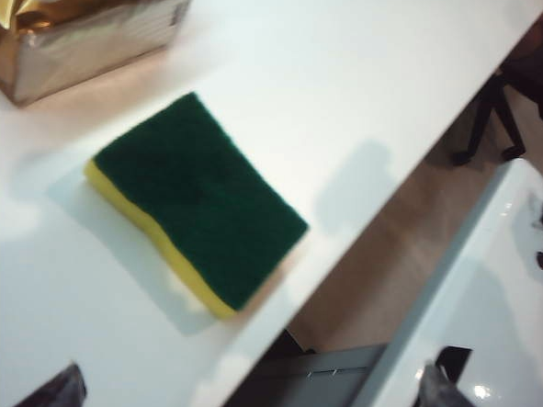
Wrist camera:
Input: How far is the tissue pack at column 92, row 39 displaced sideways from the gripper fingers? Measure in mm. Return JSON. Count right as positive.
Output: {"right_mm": -86}
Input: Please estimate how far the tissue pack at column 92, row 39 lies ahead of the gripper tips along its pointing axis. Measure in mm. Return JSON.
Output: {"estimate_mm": 146}
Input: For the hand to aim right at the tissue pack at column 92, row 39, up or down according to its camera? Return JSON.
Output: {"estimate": "up"}
